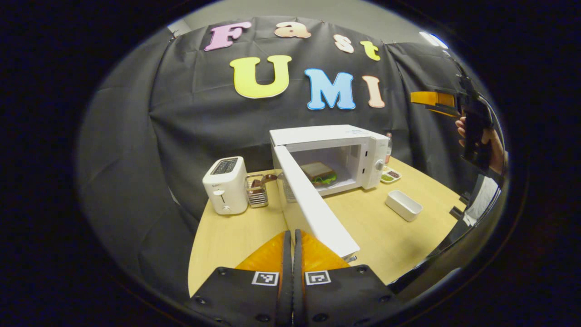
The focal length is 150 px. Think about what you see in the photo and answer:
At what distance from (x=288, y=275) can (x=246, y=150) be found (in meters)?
0.75

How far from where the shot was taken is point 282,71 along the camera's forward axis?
2.128 feet

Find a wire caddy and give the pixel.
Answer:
[256, 190]

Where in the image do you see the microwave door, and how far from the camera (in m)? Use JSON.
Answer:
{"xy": [313, 204], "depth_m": 0.181}

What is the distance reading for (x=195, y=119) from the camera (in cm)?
59.8

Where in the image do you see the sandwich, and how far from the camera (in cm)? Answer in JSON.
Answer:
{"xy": [320, 173], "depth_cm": 60.8}

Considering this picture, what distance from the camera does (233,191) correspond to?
0.45 metres

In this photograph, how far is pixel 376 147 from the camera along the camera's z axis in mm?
476

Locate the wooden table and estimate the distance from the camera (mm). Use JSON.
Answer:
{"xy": [227, 236], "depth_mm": 393}

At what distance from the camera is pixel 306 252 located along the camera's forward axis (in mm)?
95

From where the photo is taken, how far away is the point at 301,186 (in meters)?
0.22

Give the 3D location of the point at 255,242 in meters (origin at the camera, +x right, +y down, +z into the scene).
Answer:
(-0.109, 0.263, 0.380)

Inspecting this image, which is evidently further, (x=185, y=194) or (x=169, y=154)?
(x=185, y=194)

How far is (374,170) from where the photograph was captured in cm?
52.9

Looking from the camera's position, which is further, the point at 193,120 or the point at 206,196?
the point at 206,196

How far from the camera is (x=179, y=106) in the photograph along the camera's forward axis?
535mm

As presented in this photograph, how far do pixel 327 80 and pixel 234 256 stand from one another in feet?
3.53

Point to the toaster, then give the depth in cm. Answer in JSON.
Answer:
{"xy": [224, 185], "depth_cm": 43.2}

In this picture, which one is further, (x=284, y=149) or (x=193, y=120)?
(x=193, y=120)

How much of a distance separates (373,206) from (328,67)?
925 mm

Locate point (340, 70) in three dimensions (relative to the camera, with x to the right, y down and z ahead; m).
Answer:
(0.333, -0.733, 0.721)

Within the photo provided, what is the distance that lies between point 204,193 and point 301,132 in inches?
27.41
